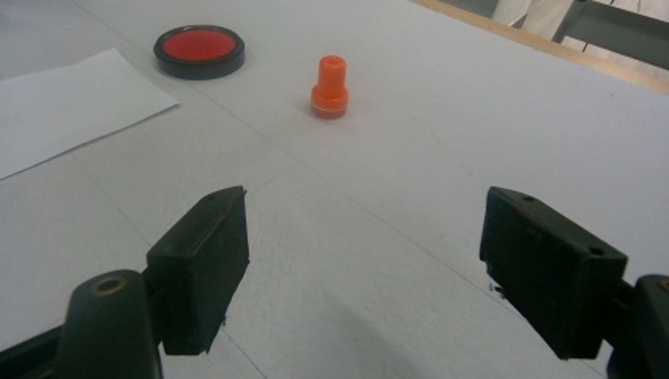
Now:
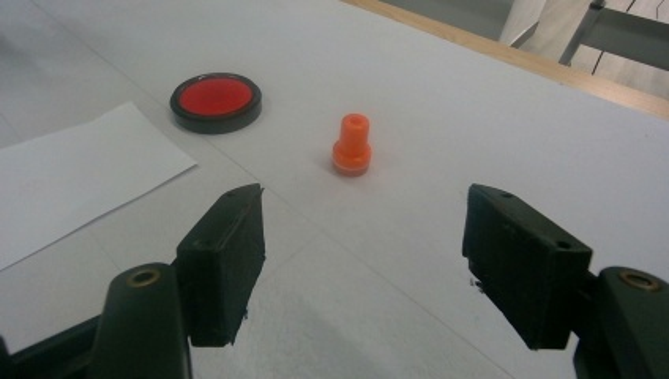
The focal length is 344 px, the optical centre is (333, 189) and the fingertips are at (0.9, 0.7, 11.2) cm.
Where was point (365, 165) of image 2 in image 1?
[342, 107]
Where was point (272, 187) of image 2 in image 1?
[251, 125]
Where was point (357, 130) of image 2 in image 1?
[334, 70]
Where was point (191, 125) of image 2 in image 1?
[174, 70]
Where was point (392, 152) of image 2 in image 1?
[371, 100]
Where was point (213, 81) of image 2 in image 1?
[197, 32]
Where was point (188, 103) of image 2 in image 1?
[172, 50]
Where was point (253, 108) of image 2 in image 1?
[236, 57]
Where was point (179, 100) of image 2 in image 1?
[162, 47]
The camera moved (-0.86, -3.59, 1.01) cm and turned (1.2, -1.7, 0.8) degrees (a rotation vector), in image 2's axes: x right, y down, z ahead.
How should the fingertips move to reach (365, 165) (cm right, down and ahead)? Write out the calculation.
In image 1: (342, 107)
Lens distortion: small
Without the rotation = (342, 107) rotated by (-1.2, 1.7, -0.8) degrees = (351, 114)
Parallax in y = 114 - 165 = -51 px
Pixels from centre = 114 - 189 = -75 px
Depth = (focal length * move down - pixels from centre * move ahead) / parallax = (344 * (-3.59) - (-75) * 1.01) / (-51) = (-1234.96 - (-75.75)) / (-51) = -1159.21 / (-51) = 22.7 cm
Right of the camera = (x - centre x) * depth / focal length = (365 - 333) * 22.7 / 344 = 2.1 cm
Down from the camera = (y - centre y) * depth / focal length = (165 - 189) * 22.7 / 344 = -1.6 cm
Offset = (right, down, depth) - fingertips = (2.1, -1.6, 22.7) - (0.9, 0.7, 11.2) = (1.2, -2.3, 11.5) cm
Is that point where the fingertips would close? no
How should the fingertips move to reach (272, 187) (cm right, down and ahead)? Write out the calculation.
In image 1: (251, 125)
Lens distortion: small
Without the rotation = (251, 125) rotated by (-1.2, 1.7, -0.8) degrees = (261, 134)
Parallax in y = 134 - 187 = -53 px
Pixels from centre = 134 - 189 = -55 px
Depth = (focal length * move down - pixels from centre * move ahead) / parallax = (344 * (-3.59) - (-55) * 1.01) / (-53) = (-1234.96 - (-55.55)) / (-53) = -1179.41 / (-53) = 22.3 cm
Right of the camera = (x - centre x) * depth / focal length = (272 - 333) * 22.3 / 344 = -4.0 cm
Down from the camera = (y - centre y) * depth / focal length = (187 - 189) * 22.3 / 344 = -0.1 cm
Offset = (right, down, depth) - fingertips = (-4.0, -0.1, 22.3) - (0.9, 0.7, 11.2) = (-4.9, -0.8, 11.1) cm
Is that point where the fingertips would close? no
